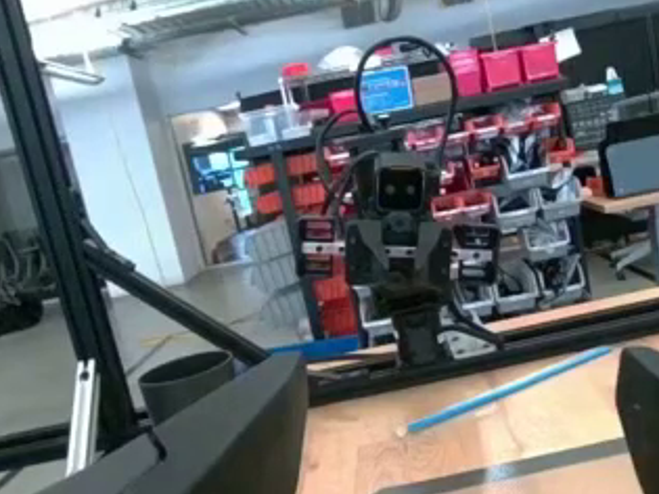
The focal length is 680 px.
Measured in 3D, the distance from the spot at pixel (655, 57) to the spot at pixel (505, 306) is 303.6 cm.
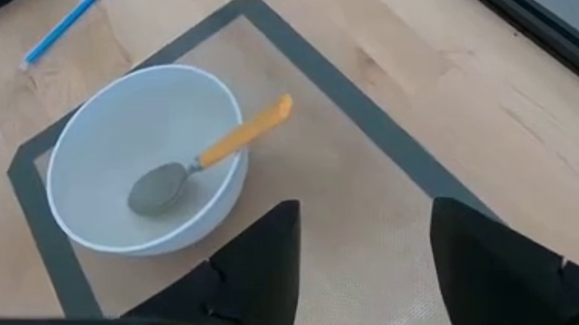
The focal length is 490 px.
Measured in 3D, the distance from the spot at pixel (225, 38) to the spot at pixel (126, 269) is 23.3 cm.
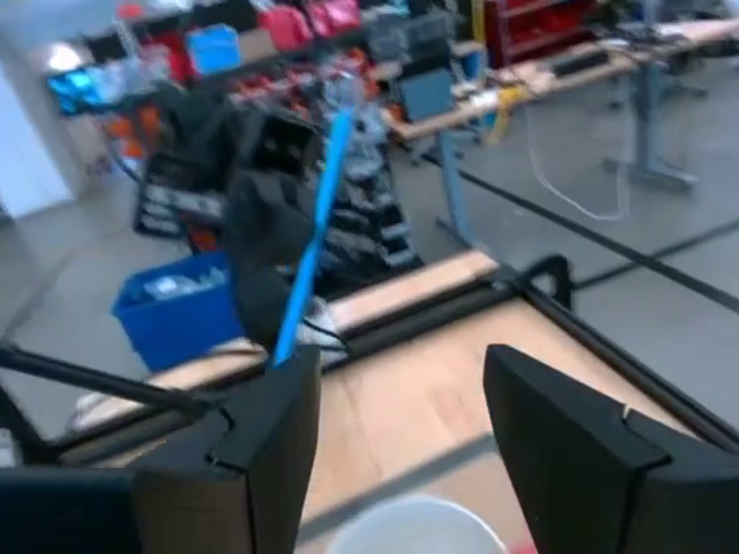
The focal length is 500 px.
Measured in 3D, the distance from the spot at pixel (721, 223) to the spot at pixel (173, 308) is 251.1 cm.
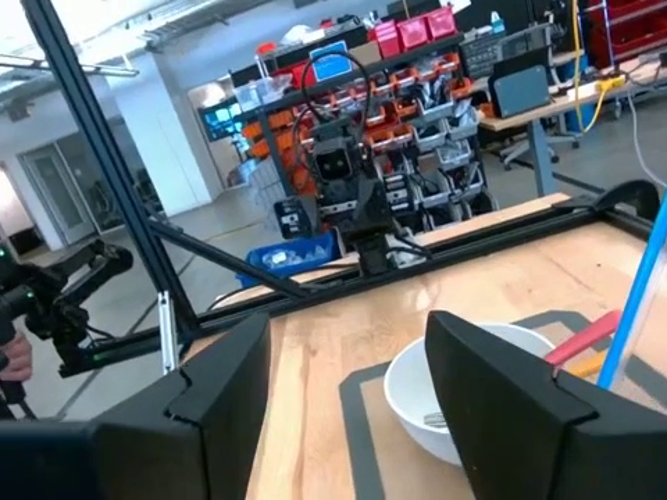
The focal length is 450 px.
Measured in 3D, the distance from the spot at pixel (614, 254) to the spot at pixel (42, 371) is 360.2 cm.
